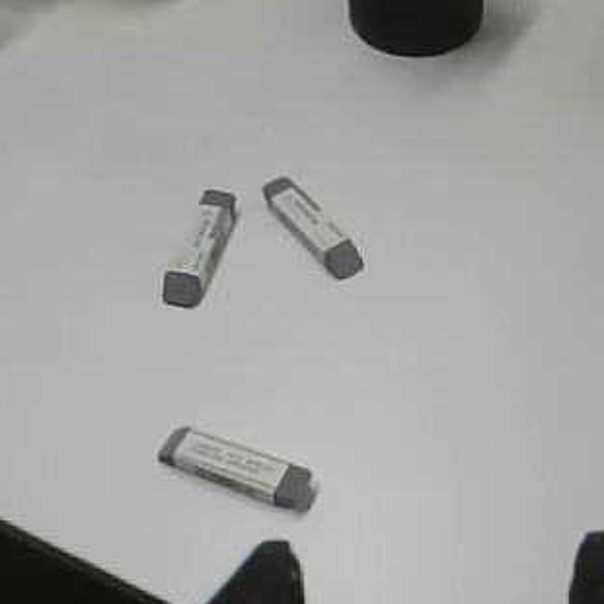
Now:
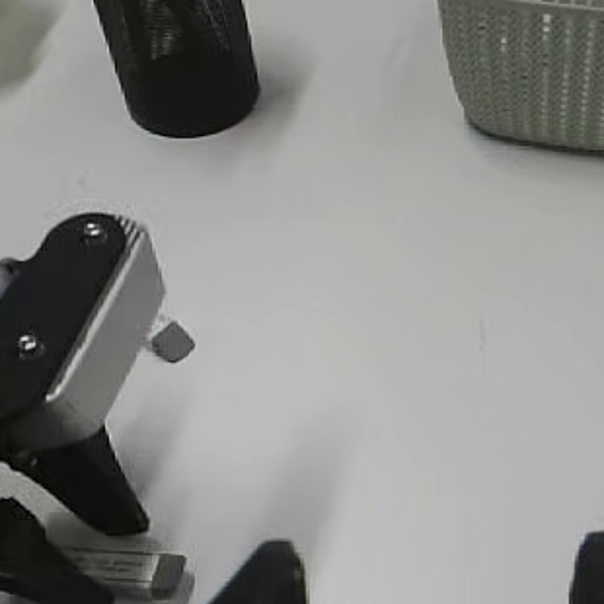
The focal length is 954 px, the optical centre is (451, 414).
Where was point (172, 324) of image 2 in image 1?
[347, 241]
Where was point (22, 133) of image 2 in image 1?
[245, 19]
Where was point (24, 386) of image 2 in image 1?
moved
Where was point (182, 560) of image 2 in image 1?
[307, 475]
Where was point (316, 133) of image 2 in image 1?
[529, 78]
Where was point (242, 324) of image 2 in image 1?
[413, 257]
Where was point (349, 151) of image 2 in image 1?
[558, 103]
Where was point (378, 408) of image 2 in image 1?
[528, 373]
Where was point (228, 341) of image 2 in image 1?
[397, 271]
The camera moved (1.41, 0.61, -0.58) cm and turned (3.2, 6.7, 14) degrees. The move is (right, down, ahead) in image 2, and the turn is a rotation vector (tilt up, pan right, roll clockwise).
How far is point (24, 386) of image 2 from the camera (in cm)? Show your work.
In image 1: it moved, so can't triangulate
Depth ≈ 24.2 cm
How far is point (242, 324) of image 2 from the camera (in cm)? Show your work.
In image 1: (413, 257)
Lens distortion: small
With the camera's turn undone = (413, 257) rotated by (-3.2, -6.7, -14) degrees = (271, 337)
Disparity in x = 271 − 242 = 29 px
Pixels from centre = 271 − 451 = -180 px
Depth = (focal length × move right − pixels from centre × move ahead) / disparity = (954 × 1.41 − (-180) × (-0.58)) / 29 = (1345.14 − 104.4) / 29 = 1240.74 / 29 = 42.8 cm
